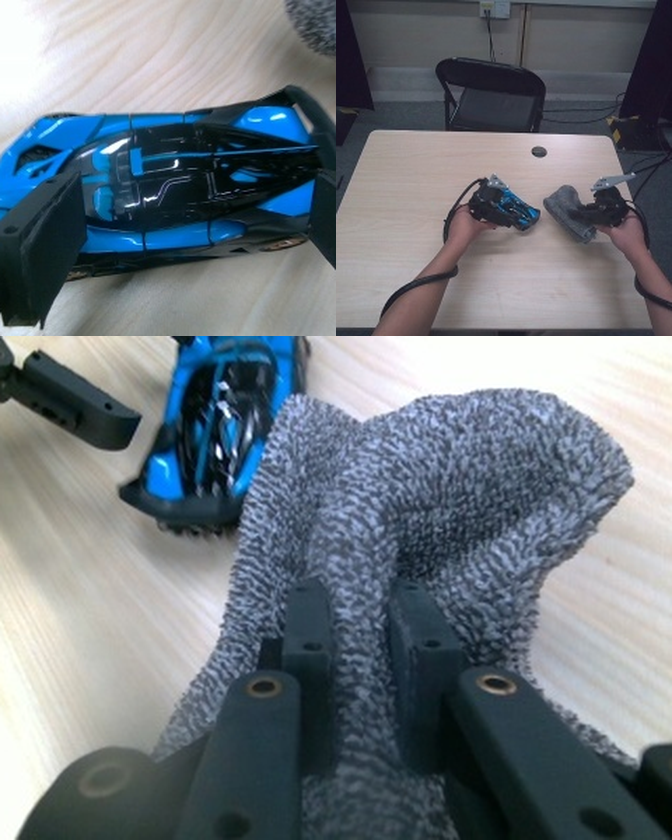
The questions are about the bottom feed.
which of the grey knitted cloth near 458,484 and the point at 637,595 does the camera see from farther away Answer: the point at 637,595
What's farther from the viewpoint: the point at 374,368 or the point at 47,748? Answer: the point at 374,368
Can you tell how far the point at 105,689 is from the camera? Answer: 17.6cm
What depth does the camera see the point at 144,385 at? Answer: 26.1cm
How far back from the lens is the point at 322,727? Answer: 6.6cm
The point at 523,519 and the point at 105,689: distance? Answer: 16.3cm
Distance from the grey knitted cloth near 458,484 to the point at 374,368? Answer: 18.2cm
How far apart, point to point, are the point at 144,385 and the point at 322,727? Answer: 26.4cm
